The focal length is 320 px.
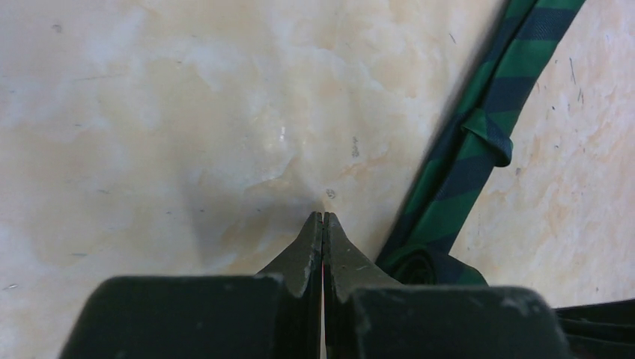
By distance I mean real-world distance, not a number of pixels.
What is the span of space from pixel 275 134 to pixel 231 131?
19 millimetres

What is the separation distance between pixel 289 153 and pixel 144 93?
59mm

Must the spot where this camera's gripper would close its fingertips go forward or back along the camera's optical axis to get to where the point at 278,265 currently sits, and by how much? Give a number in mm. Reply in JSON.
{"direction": "back", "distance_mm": 63}

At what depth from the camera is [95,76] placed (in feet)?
0.34

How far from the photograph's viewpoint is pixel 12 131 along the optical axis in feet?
0.31

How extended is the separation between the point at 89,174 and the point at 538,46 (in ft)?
0.83

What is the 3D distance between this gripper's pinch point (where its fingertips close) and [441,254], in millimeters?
59

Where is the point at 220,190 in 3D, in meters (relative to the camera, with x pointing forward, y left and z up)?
(0.129, 0.041, -0.004)

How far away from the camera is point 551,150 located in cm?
26.3

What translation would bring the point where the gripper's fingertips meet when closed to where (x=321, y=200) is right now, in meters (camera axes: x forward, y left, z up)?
(0.005, 0.001, 0.009)

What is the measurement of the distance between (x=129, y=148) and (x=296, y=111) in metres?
0.07

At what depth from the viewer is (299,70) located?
139 millimetres

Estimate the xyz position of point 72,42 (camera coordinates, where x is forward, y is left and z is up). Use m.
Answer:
(0.098, 0.077, 0.042)

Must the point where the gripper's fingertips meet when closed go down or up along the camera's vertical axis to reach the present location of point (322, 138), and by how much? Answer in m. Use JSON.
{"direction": "up", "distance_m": 0.038}

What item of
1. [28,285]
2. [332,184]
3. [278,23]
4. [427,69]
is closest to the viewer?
[28,285]

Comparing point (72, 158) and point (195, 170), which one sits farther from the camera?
point (195, 170)

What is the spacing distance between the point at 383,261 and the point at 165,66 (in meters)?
0.14

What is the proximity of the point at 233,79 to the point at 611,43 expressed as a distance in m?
0.35

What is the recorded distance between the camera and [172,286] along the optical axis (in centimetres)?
3.3

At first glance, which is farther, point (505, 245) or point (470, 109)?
point (505, 245)

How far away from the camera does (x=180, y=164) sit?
0.12 metres

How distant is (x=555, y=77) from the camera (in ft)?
0.82

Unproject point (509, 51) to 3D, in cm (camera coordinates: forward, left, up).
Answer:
(19.5, -11.3, 7.8)

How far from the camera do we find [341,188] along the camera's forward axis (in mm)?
159

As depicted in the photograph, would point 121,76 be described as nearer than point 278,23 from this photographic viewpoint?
Yes

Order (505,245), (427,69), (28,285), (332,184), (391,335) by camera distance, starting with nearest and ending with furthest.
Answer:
(391,335) → (28,285) → (332,184) → (427,69) → (505,245)

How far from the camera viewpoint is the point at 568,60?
25.6 cm
